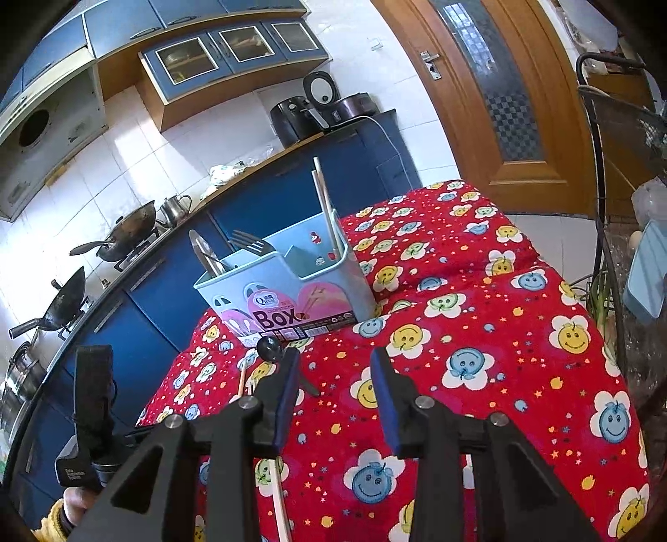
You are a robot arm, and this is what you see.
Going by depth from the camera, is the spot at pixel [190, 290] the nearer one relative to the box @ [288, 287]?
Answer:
No.
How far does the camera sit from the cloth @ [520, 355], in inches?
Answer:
Approx. 5.6 in.
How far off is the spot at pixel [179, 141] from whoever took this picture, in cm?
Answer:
Approx. 100.3 cm.
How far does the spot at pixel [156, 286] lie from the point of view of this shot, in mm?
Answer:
Approx. 667 mm.
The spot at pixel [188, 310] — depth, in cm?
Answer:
Approx. 74.8 cm.
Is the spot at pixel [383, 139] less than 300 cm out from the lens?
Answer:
Yes.
